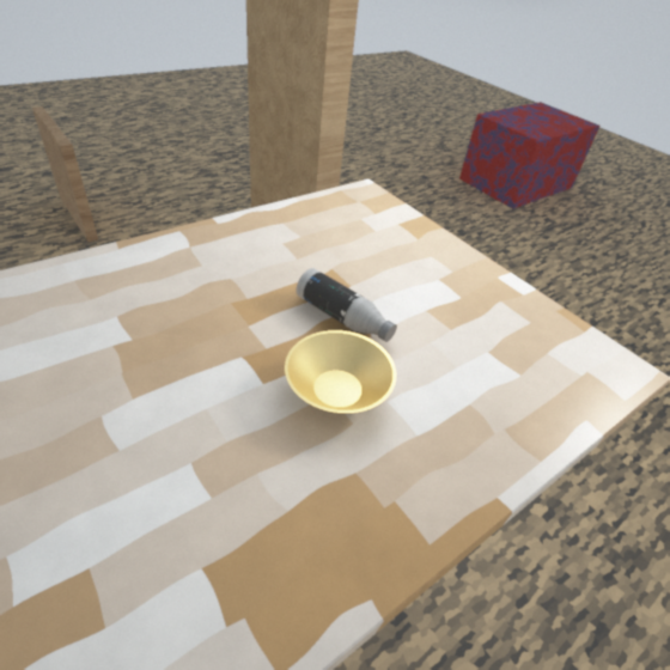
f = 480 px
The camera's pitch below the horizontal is 43°.
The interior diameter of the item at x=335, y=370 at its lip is 5.4 in.
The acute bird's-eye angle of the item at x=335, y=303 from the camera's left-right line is 40°.
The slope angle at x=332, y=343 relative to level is 48°.
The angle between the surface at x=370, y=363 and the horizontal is 46°.
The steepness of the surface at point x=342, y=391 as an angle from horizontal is 0°.
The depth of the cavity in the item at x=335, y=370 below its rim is 1.5 in.
